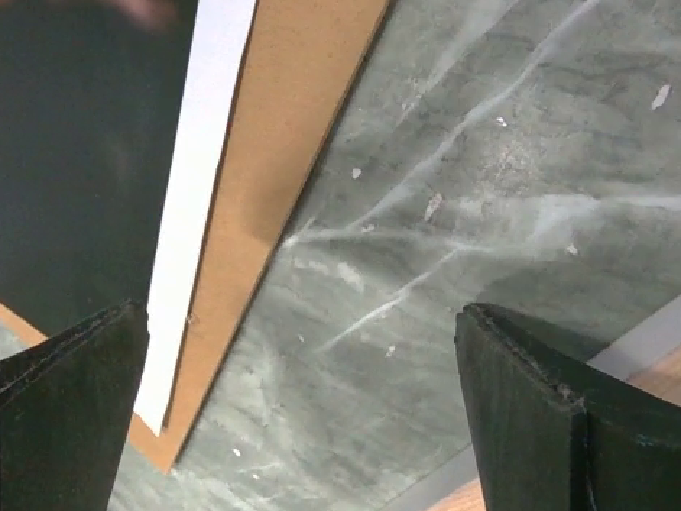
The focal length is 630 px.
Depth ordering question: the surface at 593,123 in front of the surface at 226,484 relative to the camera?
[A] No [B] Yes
B
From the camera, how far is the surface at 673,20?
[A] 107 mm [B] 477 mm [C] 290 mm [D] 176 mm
A
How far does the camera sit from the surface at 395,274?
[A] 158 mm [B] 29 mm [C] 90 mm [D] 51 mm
A
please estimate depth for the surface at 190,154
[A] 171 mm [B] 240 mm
A
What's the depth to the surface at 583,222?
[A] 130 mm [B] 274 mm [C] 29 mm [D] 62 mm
A
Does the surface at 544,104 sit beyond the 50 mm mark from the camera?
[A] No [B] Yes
B
